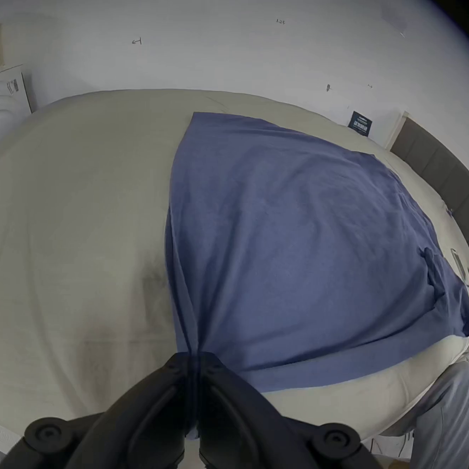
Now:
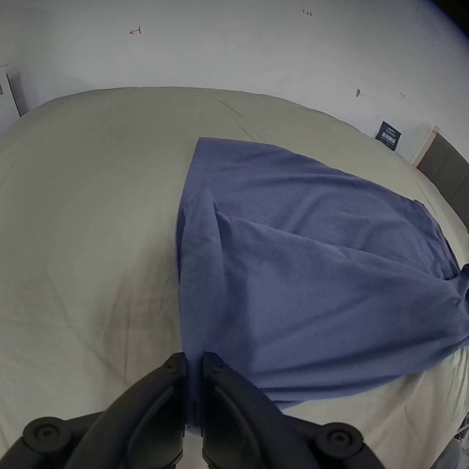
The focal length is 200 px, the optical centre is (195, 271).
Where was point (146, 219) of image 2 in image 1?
[165, 147]
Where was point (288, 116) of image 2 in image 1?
[263, 107]
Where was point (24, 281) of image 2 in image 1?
[79, 176]
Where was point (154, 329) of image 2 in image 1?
[174, 184]
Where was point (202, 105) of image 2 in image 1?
[194, 99]
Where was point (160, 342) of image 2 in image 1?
[178, 188]
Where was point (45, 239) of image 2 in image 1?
[95, 158]
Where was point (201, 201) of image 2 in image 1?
[198, 140]
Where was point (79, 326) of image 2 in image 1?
[125, 186]
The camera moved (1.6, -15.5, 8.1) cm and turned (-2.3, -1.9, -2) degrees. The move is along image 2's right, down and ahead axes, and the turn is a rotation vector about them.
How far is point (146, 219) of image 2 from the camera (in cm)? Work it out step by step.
Same point in image 1: (165, 147)
Lens distortion: too large to triangulate
Depth by eye ~ 18.4 cm
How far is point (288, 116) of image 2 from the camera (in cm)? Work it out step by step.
Same point in image 1: (263, 107)
Lens distortion: too large to triangulate
Depth by eye ~ 40.6 cm
